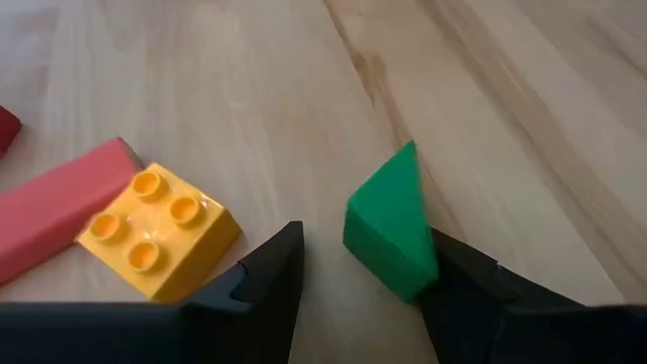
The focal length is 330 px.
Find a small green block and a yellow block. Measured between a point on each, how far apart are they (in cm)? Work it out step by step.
Small green block: pixel (391, 224), depth ≈ 8.8 cm
Yellow block: pixel (160, 232), depth ≈ 9.5 cm
Offset across the image ≈ 6.6 cm
Depth offset = 9.5 - 8.8 = 0.7 cm
Distance = sqrt(offset across the image^2 + depth offset^2) = sqrt(6.6^2 + 0.7^2) = 6.6 cm
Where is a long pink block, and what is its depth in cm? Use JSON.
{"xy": [56, 208], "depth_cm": 10.5}
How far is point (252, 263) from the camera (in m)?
0.08
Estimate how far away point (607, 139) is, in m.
0.13
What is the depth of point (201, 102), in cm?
14.4
